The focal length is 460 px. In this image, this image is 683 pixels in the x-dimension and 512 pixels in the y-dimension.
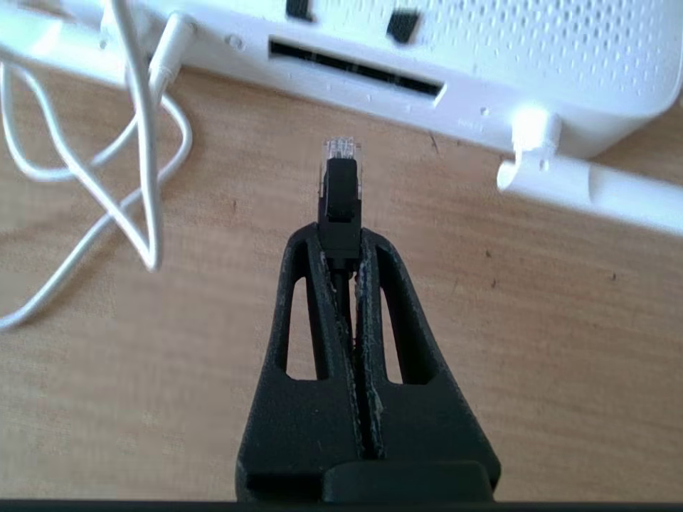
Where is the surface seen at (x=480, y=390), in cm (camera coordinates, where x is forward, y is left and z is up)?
(15.2, -4.4, -4.3)

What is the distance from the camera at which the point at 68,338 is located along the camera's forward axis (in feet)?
0.47

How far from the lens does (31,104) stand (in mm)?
162

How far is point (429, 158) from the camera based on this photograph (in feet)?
0.56

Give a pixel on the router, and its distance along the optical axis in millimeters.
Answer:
(555, 57), 142 millimeters

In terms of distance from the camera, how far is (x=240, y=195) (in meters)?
0.16

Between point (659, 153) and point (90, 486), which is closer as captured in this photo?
point (90, 486)

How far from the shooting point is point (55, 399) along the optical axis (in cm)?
13.8

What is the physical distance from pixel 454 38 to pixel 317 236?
74 mm

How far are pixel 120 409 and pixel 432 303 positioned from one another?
4.20 inches

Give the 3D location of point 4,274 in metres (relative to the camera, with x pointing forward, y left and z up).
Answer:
(0.148, 0.116, -0.006)

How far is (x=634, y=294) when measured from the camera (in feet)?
0.54

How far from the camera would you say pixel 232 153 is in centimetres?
16.7

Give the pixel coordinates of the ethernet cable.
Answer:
[339,191]

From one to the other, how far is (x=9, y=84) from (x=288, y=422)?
169 mm

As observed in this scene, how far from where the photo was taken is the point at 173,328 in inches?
5.88

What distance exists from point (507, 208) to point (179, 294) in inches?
4.65
